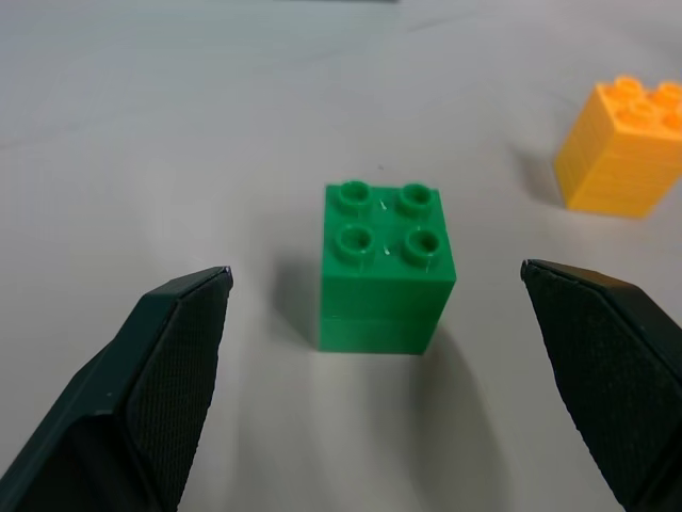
How far is the surface at (451, 437) from me, looking through this camera?
0.110 metres.

Compute the depth of the green cube at (386, 260) in camera coordinates.
0.102 metres.

Along the viewing direction, how far away is the surface at (574, 189)?
0.162 metres.

What's the z-distance of the surface at (270, 404) from the camera?
0.114 metres.

How big is the depth gap between the surface at (600, 223) and the surface at (655, 474)?
0.108 metres.

What is the distance between the camera and the surface at (372, 484)?
0.102 metres.

